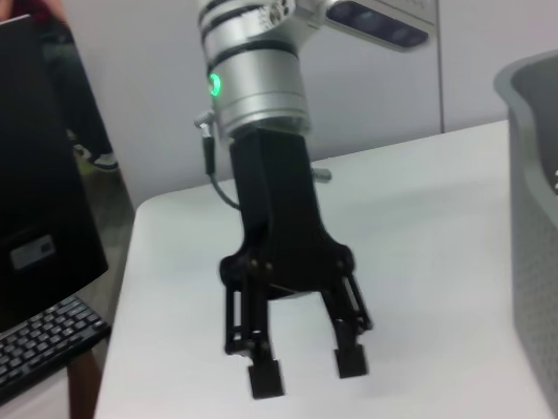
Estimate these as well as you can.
* **the spot at <55, 320> or the spot at <550, 322> farther away:** the spot at <55, 320>
* **distance from camera to the spot at <197, 328>:** 21.3 inches
* **distance camera to the spot at <54, 248>:** 30.0 inches
* **far object the spot at <44, 304> vs the spot at <207, 400>:** the spot at <44, 304>
* **camera range to the spot at <179, 58>:** 27.7 inches
* **the spot at <207, 400> / the spot at <55, 320> distance:** 18.8 inches
